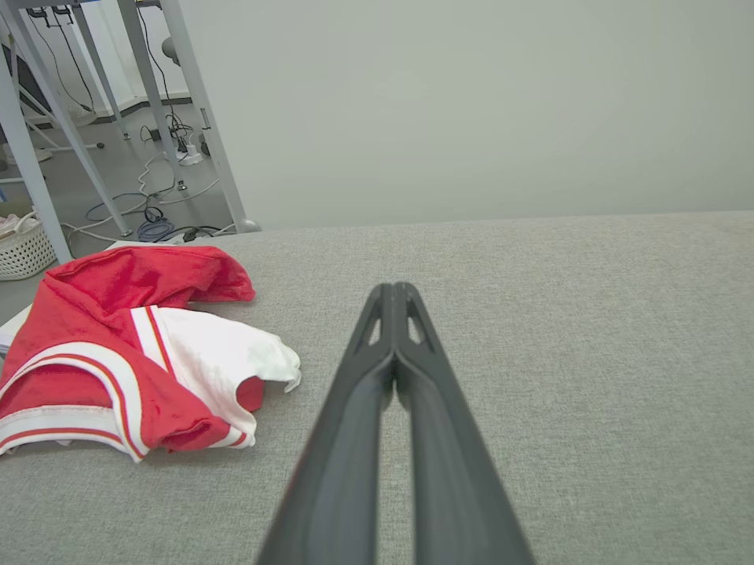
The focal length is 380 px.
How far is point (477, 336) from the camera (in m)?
0.294
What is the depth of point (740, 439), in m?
0.214
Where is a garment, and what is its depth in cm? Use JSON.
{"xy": [112, 354], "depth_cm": 25.8}
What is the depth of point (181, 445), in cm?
21.9
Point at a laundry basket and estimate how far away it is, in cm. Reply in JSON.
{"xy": [5, 251], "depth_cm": 102.0}
